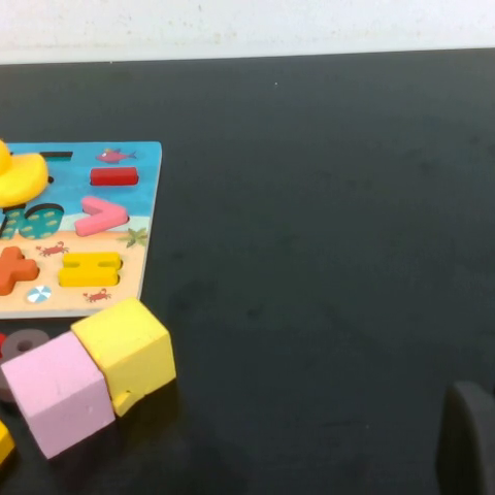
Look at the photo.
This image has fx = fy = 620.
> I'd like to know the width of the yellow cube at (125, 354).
3.5 cm
